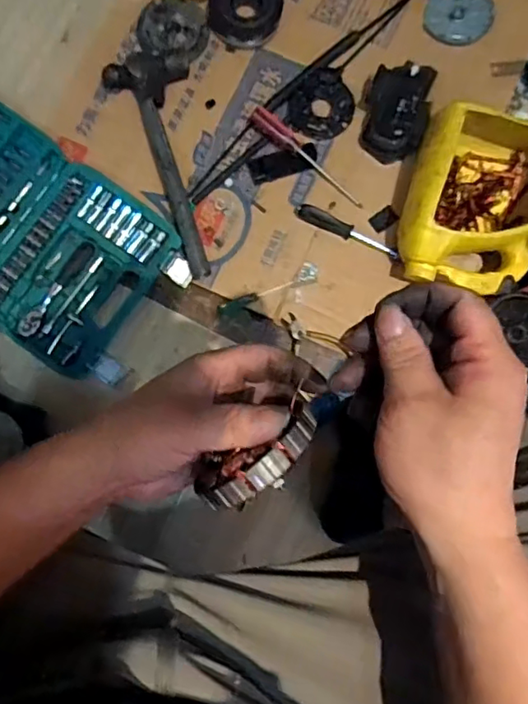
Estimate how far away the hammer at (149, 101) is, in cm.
80.2
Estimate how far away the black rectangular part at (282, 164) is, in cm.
82.1
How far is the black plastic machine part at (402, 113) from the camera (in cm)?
80.0
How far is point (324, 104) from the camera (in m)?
0.830
